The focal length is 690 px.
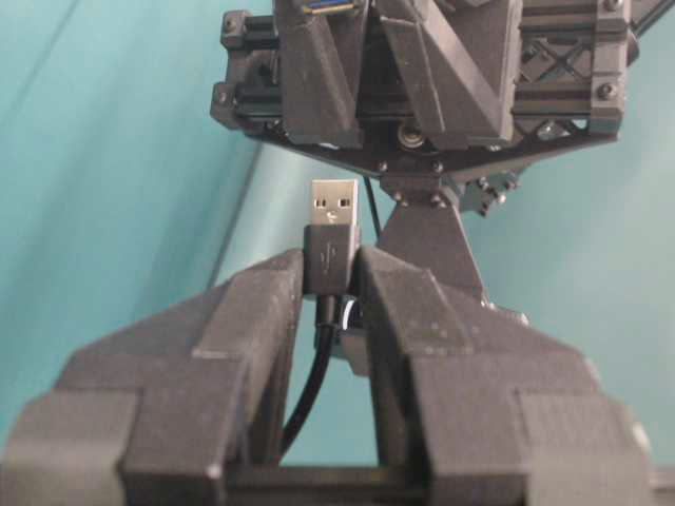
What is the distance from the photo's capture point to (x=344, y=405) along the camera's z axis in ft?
2.276

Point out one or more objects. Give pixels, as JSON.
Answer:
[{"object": "USB", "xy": [332, 234]}]

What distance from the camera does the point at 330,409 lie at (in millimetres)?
693

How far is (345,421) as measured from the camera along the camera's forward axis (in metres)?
0.690
